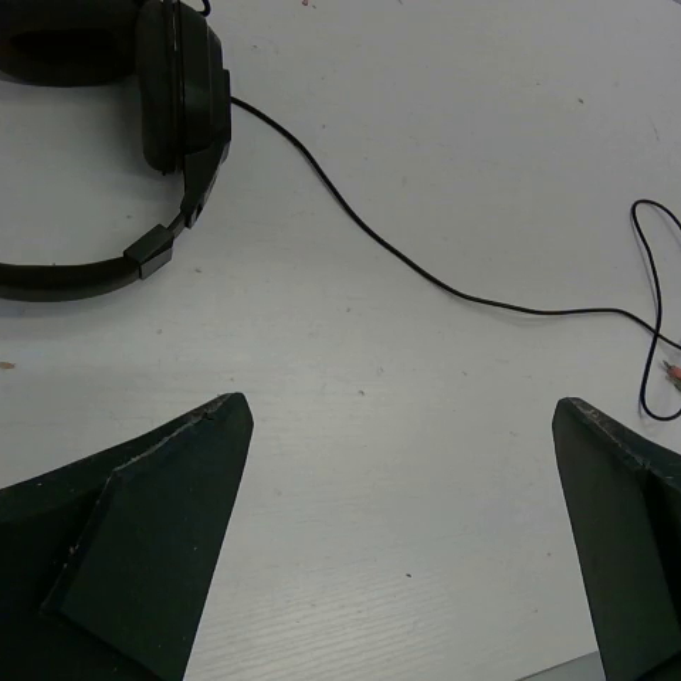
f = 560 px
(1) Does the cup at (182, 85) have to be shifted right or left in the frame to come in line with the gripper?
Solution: Right.
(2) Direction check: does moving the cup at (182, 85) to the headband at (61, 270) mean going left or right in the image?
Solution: Left.
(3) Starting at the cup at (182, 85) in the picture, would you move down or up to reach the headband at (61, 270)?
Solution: Down.
